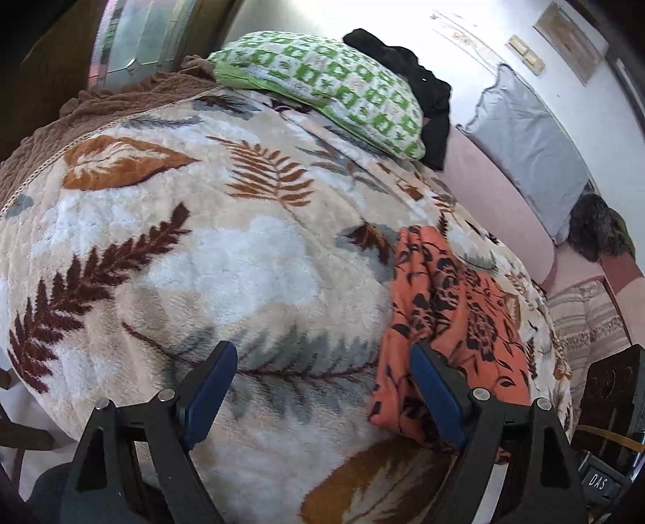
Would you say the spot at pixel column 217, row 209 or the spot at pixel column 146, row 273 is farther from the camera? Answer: spot at pixel column 217, row 209
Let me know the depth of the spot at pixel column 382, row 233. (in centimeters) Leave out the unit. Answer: 32.6
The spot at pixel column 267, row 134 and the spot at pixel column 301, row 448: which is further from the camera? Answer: spot at pixel column 267, row 134
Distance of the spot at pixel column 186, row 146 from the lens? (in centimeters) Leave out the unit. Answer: 23.9
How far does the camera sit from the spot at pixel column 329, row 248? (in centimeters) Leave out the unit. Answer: 24.5
